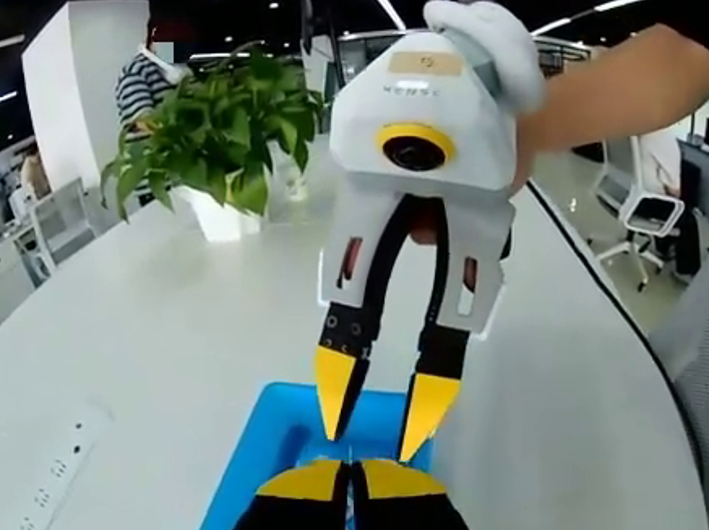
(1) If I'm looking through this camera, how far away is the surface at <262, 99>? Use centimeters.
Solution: 49.7 centimeters
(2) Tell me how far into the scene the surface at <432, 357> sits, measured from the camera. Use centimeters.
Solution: 14.4 centimeters
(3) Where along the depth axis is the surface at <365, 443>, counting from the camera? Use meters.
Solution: 0.236 meters
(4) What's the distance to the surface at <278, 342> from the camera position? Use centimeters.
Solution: 35.3 centimeters
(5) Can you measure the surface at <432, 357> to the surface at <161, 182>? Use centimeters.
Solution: 53.0 centimeters
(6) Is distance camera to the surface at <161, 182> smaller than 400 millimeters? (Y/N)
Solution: N
